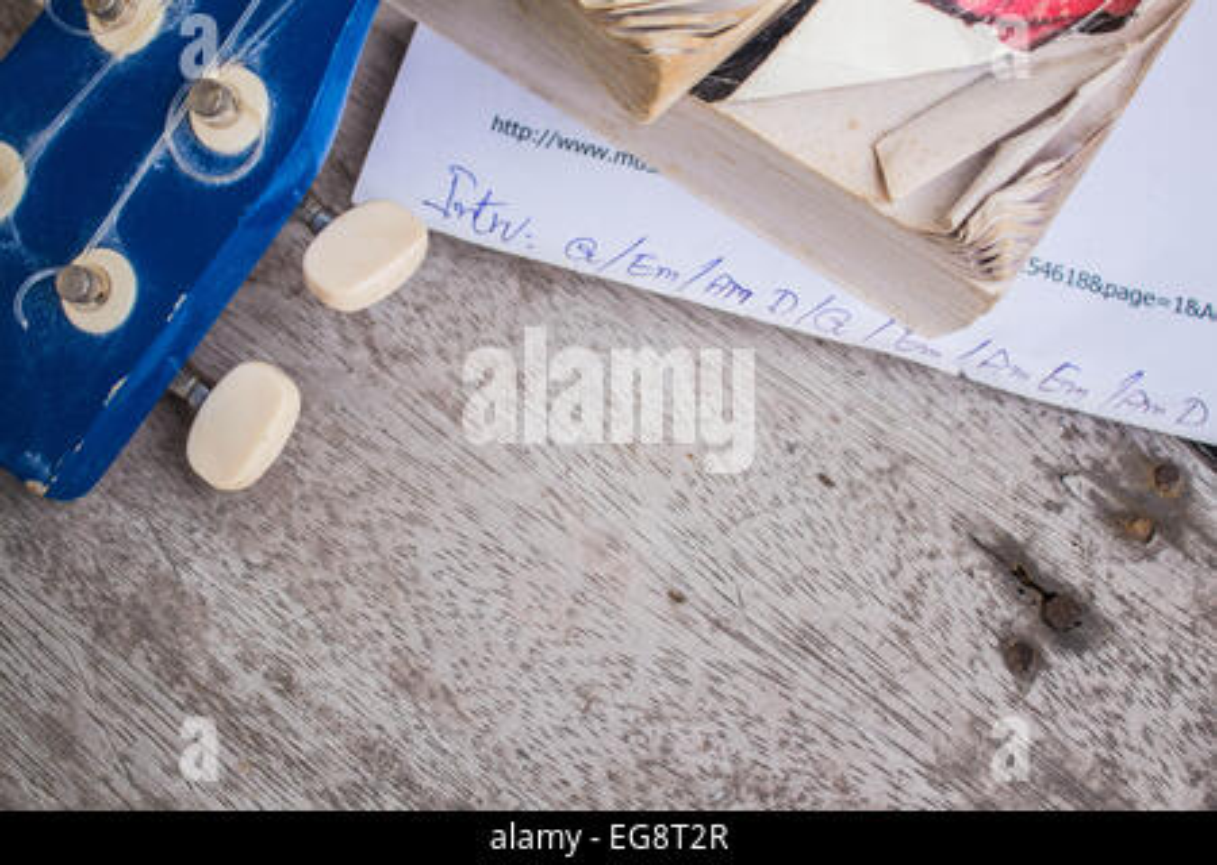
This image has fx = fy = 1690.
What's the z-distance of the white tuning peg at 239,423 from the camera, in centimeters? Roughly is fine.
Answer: 26 centimetres
